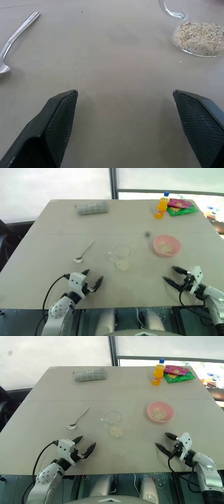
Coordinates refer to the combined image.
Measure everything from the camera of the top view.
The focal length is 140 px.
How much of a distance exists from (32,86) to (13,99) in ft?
0.056

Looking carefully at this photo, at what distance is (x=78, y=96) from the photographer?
111 millimetres

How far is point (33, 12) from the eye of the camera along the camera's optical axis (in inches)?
7.95

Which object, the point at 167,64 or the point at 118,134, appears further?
the point at 167,64

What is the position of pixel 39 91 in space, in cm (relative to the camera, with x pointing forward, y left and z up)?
(11.4, 6.0, -0.5)

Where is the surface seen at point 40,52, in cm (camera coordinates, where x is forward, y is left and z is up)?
(14.7, 7.7, 3.5)

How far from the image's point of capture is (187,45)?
0.150m

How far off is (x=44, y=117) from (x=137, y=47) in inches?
4.95

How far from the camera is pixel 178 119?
3.90 inches

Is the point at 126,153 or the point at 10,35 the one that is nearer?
the point at 126,153

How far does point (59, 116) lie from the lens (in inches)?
2.75

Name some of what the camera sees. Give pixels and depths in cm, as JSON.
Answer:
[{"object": "spoon", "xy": [15, 39], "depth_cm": 15.6}]

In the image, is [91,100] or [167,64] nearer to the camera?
[91,100]

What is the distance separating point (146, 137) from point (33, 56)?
0.132 meters

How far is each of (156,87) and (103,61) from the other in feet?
0.186

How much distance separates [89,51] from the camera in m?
0.149

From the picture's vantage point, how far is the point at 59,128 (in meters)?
0.068

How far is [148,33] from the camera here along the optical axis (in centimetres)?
17.7
